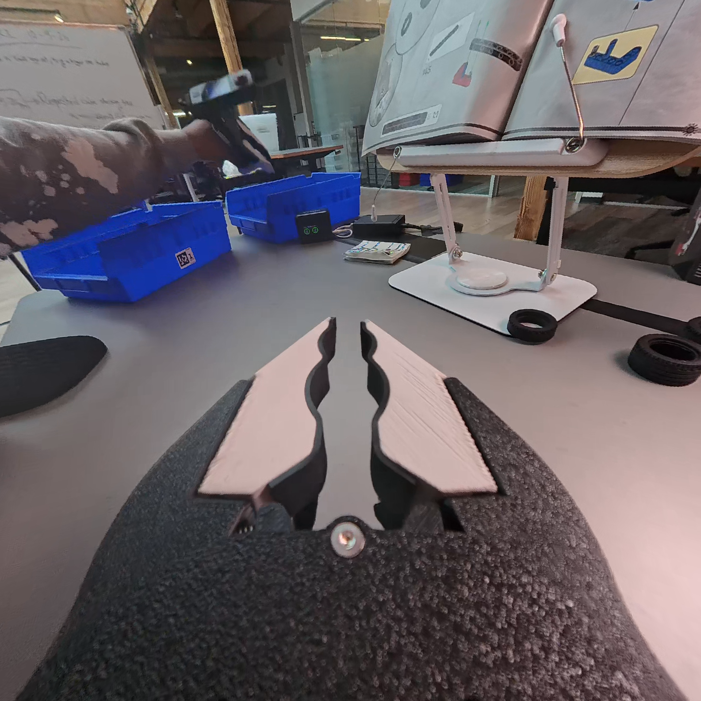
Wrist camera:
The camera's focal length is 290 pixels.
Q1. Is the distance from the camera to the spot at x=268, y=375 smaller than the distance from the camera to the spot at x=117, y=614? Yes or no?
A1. No.

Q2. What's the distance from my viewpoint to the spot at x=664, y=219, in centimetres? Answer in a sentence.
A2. It's 240.8cm away.

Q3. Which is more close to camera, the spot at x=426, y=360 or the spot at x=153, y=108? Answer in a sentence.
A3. The spot at x=426, y=360 is the nearer one.

